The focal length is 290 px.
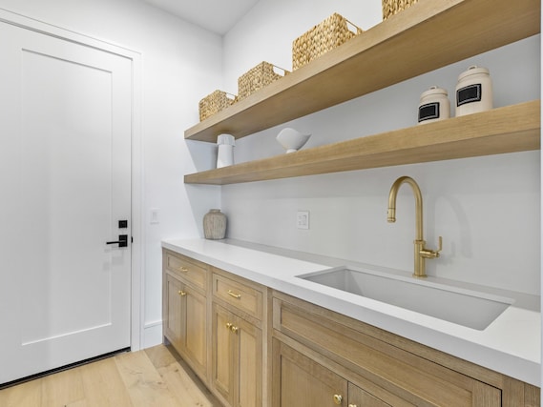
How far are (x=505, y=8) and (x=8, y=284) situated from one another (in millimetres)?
2778

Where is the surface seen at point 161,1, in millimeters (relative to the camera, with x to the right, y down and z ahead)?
(-863, -1599, 2344)

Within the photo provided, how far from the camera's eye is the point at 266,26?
2216 millimetres

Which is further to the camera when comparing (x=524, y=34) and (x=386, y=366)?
(x=524, y=34)

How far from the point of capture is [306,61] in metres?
1.47

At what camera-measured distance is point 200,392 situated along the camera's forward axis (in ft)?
5.86

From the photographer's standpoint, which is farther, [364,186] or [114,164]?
[114,164]

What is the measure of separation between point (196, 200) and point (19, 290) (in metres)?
1.30

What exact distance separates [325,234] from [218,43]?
2.16 meters

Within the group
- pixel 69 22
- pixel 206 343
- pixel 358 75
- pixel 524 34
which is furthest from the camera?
pixel 69 22

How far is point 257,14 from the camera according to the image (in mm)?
2317

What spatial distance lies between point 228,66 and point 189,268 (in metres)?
1.86

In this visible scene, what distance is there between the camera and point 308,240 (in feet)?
5.91

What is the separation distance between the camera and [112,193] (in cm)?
222

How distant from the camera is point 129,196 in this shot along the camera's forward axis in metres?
2.29

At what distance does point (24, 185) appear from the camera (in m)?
1.92

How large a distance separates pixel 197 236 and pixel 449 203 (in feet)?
6.64

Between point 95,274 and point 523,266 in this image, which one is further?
point 95,274

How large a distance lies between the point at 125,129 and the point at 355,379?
2.25 metres

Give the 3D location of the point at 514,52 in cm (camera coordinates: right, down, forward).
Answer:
(87, -54, 101)

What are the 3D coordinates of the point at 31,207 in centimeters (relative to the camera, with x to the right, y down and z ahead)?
(-154, 2, 194)

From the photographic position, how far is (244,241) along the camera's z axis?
2.36m

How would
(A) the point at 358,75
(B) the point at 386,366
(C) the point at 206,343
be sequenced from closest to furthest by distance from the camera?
(B) the point at 386,366 → (A) the point at 358,75 → (C) the point at 206,343
